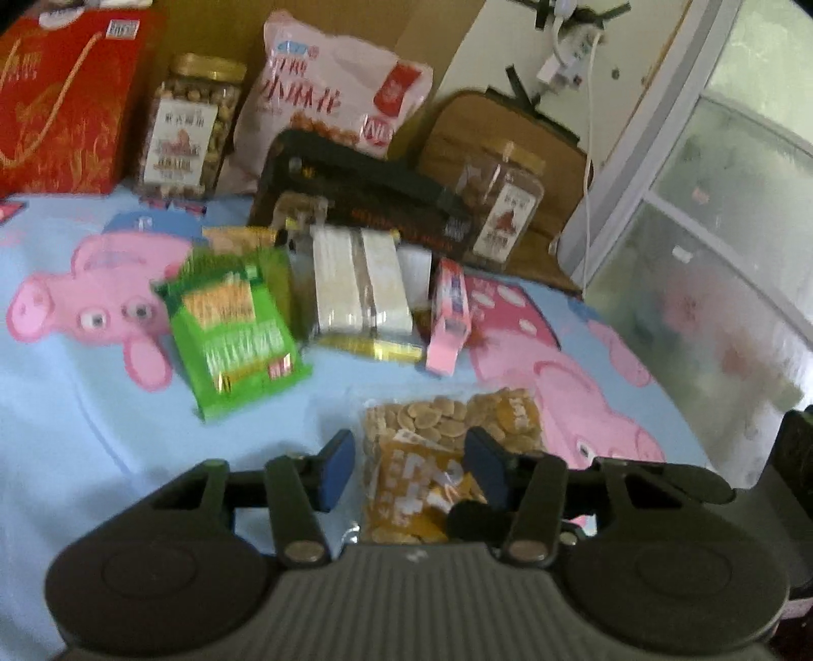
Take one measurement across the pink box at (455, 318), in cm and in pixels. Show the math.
Real span ≈ 2.7 cm
Edges: (434, 315), (471, 321)
Apparent span = √((471 - 434)² + (321 - 315)²) = 37 px
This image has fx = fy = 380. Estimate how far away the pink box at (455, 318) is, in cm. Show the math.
Distance = focal length · real span / apparent span = 380 · 2.7 / 37 = 27.7 cm
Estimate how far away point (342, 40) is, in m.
0.345
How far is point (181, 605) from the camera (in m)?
0.040
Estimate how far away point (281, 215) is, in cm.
27.2
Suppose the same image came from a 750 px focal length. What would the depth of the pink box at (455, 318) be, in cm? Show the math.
Distance = focal length · real span / apparent span = 750 · 2.7 / 37 = 54.7 cm
